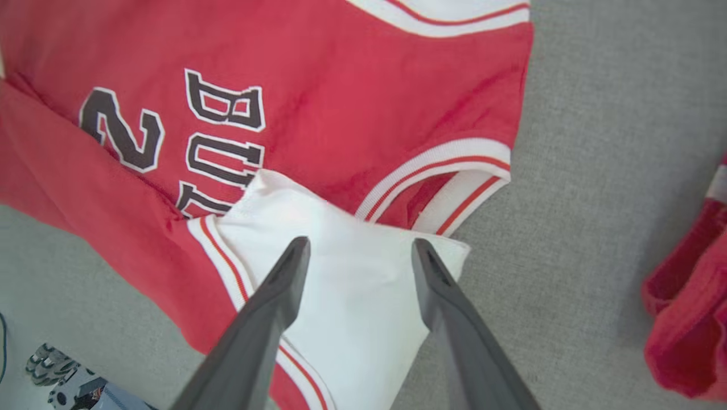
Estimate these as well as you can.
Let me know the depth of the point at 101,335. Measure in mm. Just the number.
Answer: 208
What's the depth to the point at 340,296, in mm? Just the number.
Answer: 162
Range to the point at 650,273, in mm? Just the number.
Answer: 150
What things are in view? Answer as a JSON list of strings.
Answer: ["red jersey with black lettering", "white fabric with red trim", "red fabric at the right edge", "grey surface", "dark gripper fingers", "patterned object at lower left", "thin dark cable"]
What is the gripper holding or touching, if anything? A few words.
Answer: Nothing clearly held; it's over white fabric
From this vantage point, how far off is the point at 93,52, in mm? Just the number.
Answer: 202
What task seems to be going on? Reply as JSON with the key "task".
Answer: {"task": "handling or folding a red jersey"}
